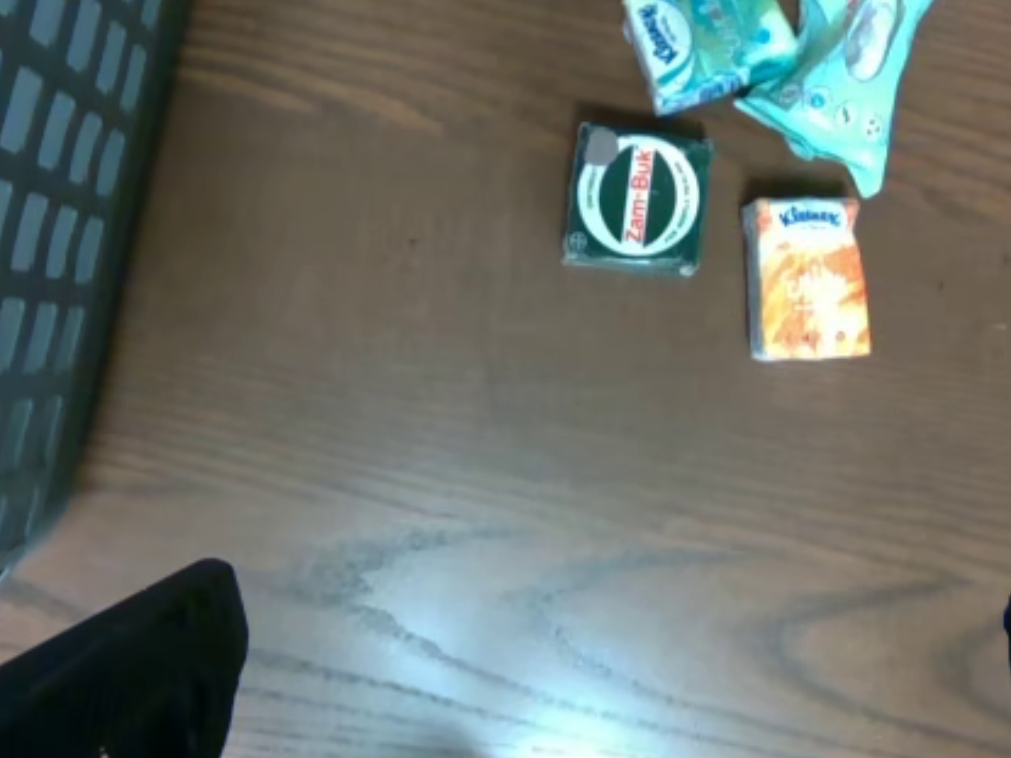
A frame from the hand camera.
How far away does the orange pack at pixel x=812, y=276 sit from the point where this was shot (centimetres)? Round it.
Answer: 36cm
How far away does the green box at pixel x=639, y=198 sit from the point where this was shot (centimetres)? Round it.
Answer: 36cm
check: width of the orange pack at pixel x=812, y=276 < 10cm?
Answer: yes
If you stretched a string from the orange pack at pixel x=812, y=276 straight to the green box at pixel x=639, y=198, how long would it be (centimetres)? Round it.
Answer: 9cm
